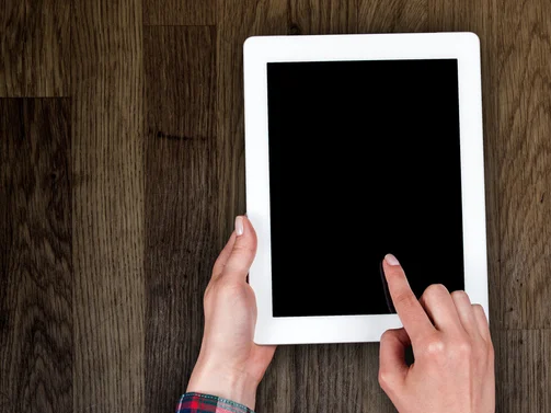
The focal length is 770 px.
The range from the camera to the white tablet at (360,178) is 23.8 inches.
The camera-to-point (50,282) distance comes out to 24.9 inches.
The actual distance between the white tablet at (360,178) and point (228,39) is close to 6.3 inches.
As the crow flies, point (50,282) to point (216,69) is 8.7 inches.
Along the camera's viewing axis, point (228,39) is 24.8 inches out.
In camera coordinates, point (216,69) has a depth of 24.8 inches.
